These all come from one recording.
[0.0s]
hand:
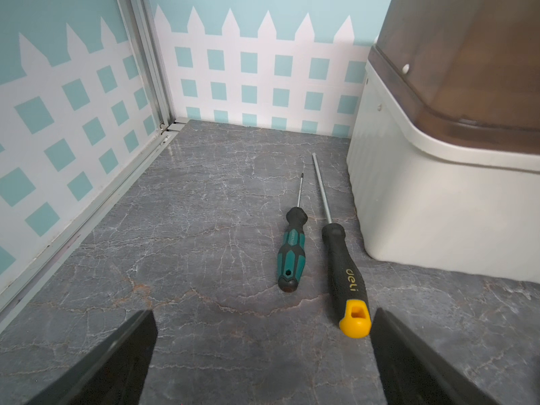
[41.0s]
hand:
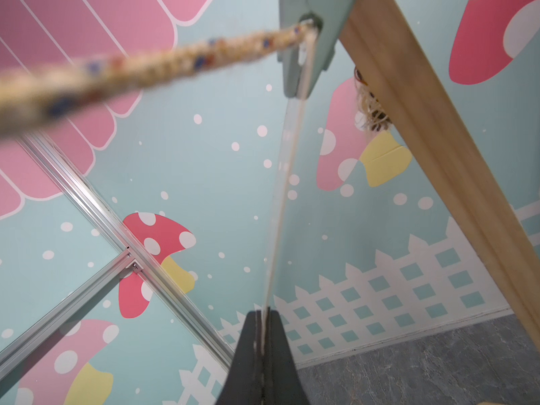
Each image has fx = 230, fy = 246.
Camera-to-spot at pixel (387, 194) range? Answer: 378 mm
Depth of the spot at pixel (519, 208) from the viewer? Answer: 350 mm
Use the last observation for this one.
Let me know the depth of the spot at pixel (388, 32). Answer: 113 mm
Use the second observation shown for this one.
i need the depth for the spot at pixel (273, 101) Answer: 358 mm
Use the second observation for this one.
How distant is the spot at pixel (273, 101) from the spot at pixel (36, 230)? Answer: 520 mm
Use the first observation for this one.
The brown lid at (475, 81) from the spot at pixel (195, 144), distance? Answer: 337 mm
